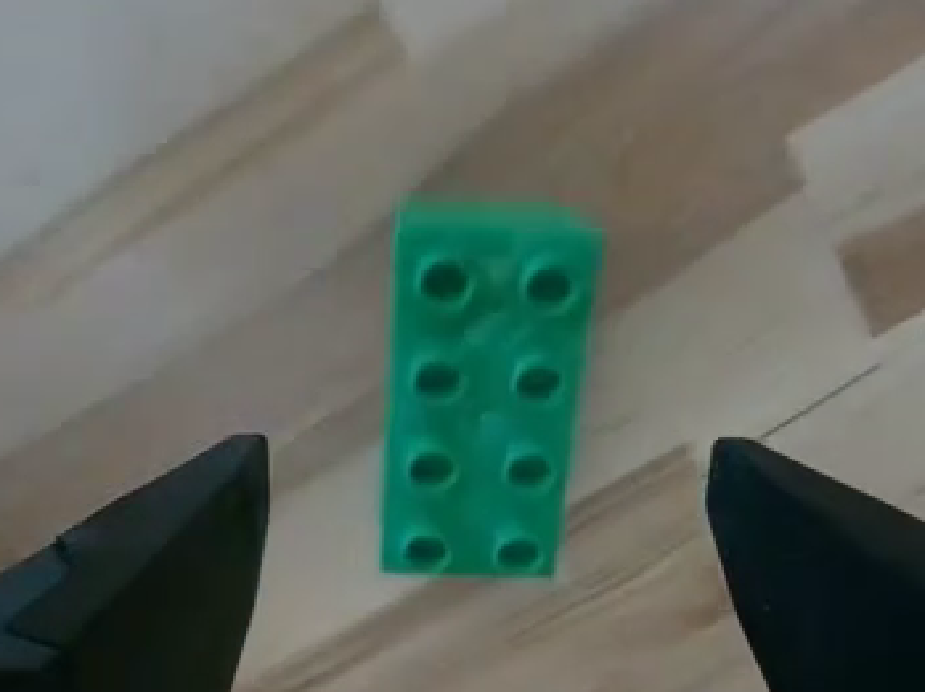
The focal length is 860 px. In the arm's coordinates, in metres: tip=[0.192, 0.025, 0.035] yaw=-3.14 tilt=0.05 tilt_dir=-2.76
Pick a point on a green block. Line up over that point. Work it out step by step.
Green block: at (494, 261)
Spot straight below the gripper: (484, 396)
Offset right in the image ≈ 0.001 m
Offset up in the image ≈ 0.022 m
Image right, in the arm's axes = (cos(yaw), sin(yaw)) = (cos(-3.14), sin(-3.14)) = (-1.000, -0.002)
Image up, in the arm's axes = (-sin(yaw), cos(yaw)) = (0.002, -1.000)
Move = offset right × image right + offset up × image up = 0.001 × (-1.000, -0.002) + 0.022 × (0.002, -1.000) = (-0.001, -0.022) m
Target = tip + move = (0.192, 0.025) + (-0.001, -0.022) = (0.191, 0.003) m
Distance to move = √((-0.001)² + (-0.022)²) = 0.022 m
Lined up already (within 0.02 m)? 0.022 ≥ 0.02, so no
